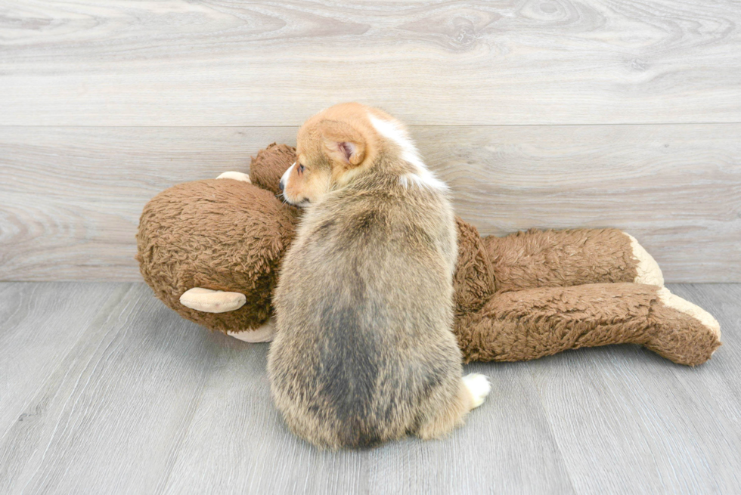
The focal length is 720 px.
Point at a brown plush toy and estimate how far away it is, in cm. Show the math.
Position in the image: (491, 276)
Opposite edges: (141, 235), (717, 326)
Apparent size = √((717 - 141)² + (326 - 235)²) = 583 px
Actual size ≈ 47.0 cm
Distance = focal length × actual size / apparent size = 720 × 47.0 / 583 = 58.0 cm
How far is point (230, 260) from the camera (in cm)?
55.6
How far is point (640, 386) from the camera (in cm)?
57.1
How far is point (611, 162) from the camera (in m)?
0.64
